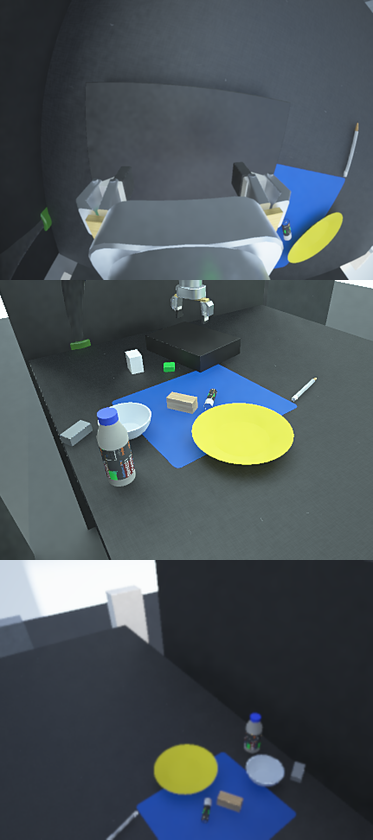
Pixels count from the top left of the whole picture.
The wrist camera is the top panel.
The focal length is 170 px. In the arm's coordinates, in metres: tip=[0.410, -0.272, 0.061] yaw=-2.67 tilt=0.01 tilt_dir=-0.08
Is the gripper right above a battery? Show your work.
Battery: at (286, 229)
Going straight down, the gripper lands at: (182, 155)
Error right in the image: about 0.210 m
Error up in the image: about -0.194 m
Image right, in the arm's axes = (cos(yaw), sin(yaw)) = (cos(-2.67), sin(-2.67)) = (-0.891, -0.454)
Image up, in the arm's axes = (-sin(yaw), cos(yaw)) = (0.454, -0.891)
Move = error right * image right + error up * image up = 0.210 * (-0.891, -0.454) + (-0.194) * (0.454, -0.891) = (-0.275, 0.078) m
Goal = tip + move = (0.410, -0.272) + (-0.275, 0.078) = (0.135, -0.194) m
Length of the move = sqrt((-0.275)^2 + 0.078^2) = 0.286 m
Lined up (within 0.02 m)? 0.286 >= 0.02, so no
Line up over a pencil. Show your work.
Pencil: at (351, 150)
Going straight down, the gripper lands at: (182, 155)
Error right in the image: about 0.365 m
Error up in the image: about -0.033 m (as if seen from straight overhead; perspective puts the point's pixel above the landing spot)
Image right, in the arm's axes = (cos(yaw), sin(yaw)) = (cos(-2.67), sin(-2.67)) = (-0.891, -0.454)
Image up, in the arm's axes = (-sin(yaw), cos(yaw)) = (0.454, -0.891)
Move = error right * image right + error up * image up = 0.365 * (-0.891, -0.454) + (-0.033) * (0.454, -0.891) = (-0.340, -0.136) m
Goal = tip + move = (0.410, -0.272) + (-0.340, -0.136) = (0.070, -0.408) m
Length of the move = sqrt((-0.340)^2 + (-0.136)^2) = 0.366 m
Already lined up (within 0.02 m)? 0.366 >= 0.02, so no
